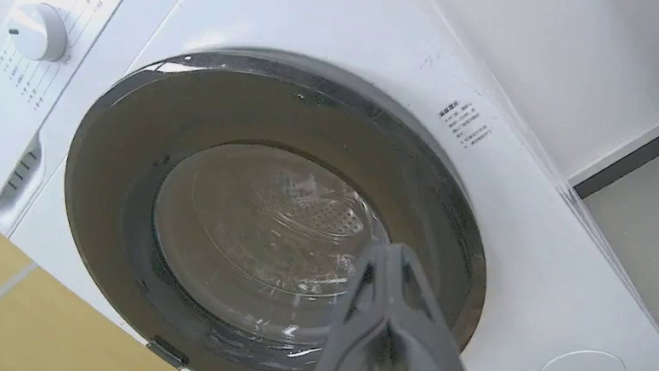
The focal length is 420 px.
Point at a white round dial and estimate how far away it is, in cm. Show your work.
Pixel: (37, 27)
Edges: (37, 4), (37, 59)
Span in the image = 59 - 4 = 55 px
Real span ~ 5.2 cm
Distance = focal length * real span / span in the image = 420 * 5.2 / 55 = 39.7 cm
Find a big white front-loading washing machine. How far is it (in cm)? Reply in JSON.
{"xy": [234, 121], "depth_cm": 39.5}
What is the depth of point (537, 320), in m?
0.517
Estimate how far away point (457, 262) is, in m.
0.426
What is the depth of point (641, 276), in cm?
71.1
